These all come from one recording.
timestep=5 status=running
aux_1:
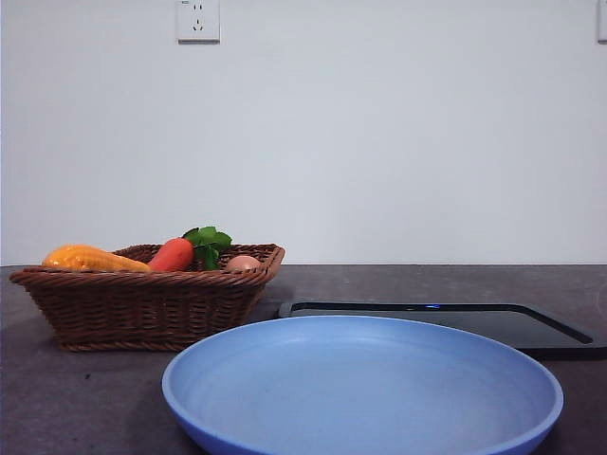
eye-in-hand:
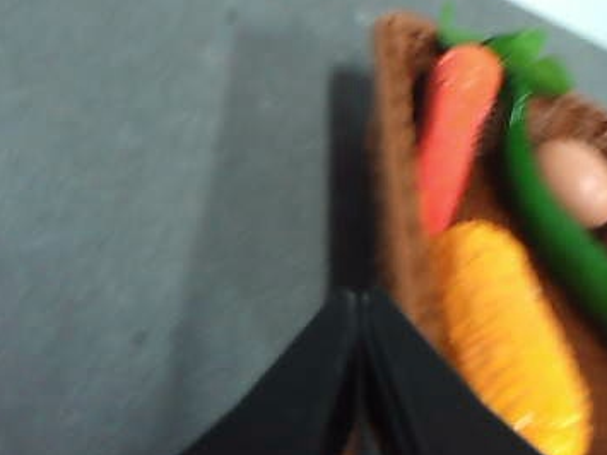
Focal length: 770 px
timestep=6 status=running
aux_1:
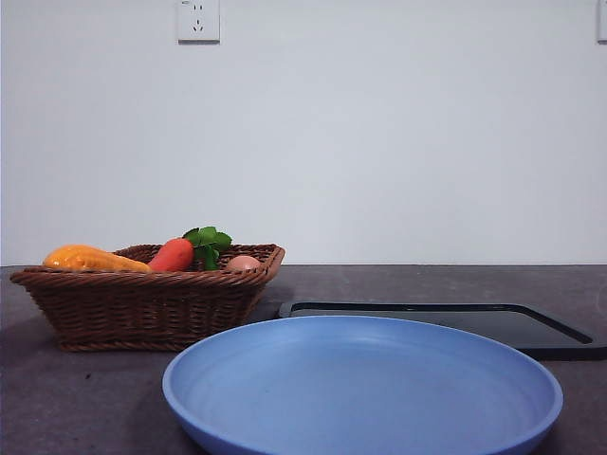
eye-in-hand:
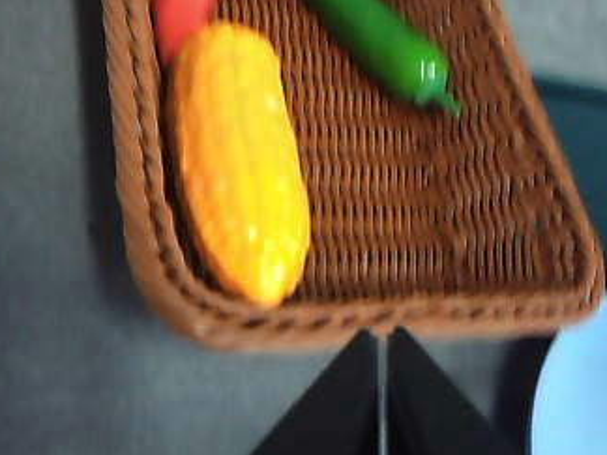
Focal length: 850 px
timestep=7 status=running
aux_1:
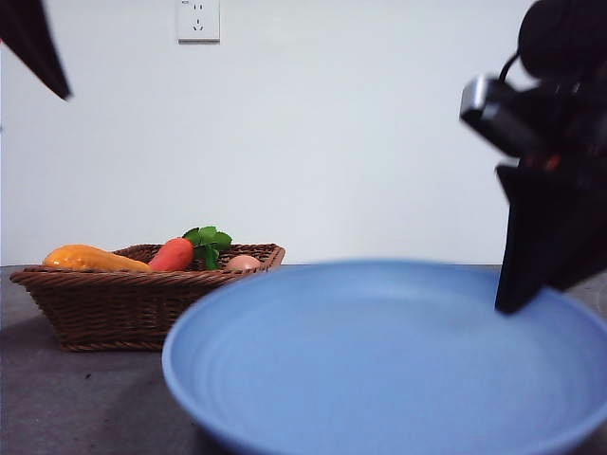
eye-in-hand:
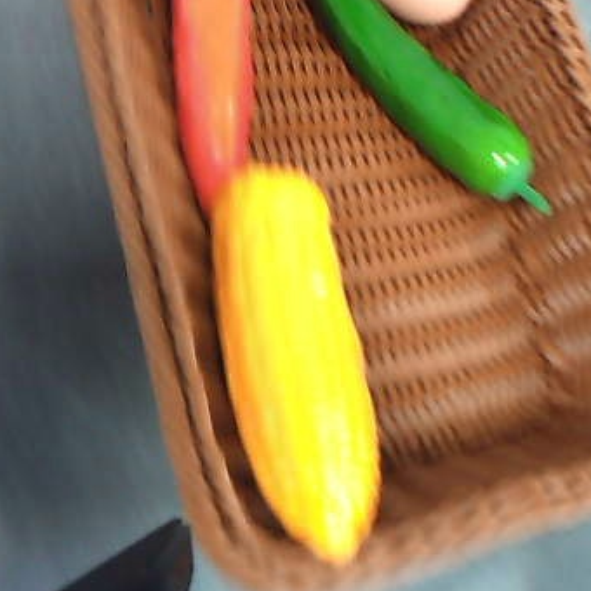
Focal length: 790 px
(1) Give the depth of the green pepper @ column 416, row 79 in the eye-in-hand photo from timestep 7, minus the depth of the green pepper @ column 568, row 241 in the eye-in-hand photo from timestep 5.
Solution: -6.9 centimeters
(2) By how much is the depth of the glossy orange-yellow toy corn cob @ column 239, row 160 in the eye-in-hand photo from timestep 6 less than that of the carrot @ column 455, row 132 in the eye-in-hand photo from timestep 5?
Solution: 9.4 centimeters
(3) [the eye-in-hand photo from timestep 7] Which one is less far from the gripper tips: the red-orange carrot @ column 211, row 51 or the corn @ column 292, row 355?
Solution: the corn
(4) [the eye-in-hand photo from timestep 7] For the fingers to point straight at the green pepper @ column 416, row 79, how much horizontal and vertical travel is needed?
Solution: 0.2 centimeters to the right, 6.0 centimeters up
